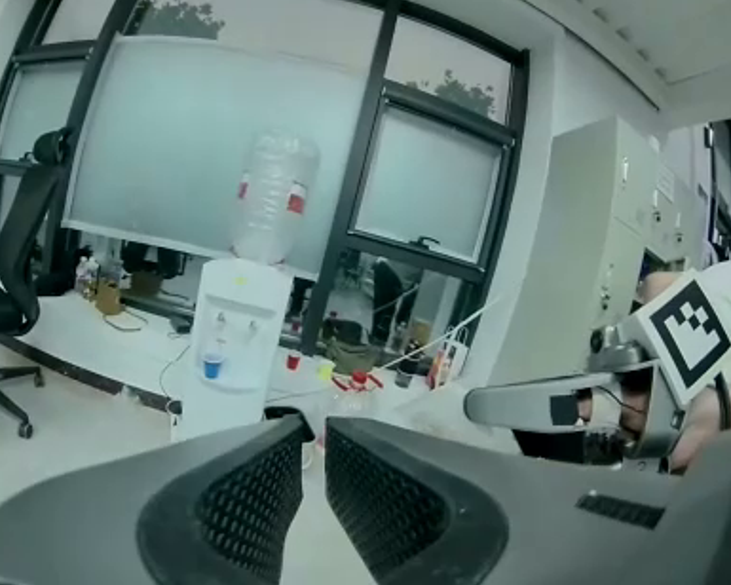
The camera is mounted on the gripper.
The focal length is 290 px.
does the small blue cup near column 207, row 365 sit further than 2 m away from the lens No
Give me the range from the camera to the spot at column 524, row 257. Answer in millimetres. 1460
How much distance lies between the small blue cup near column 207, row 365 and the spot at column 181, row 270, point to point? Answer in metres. 0.917
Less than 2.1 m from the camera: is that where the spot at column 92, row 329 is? Yes
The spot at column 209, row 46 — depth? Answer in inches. 46.5
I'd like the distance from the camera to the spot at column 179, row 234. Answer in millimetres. 1354
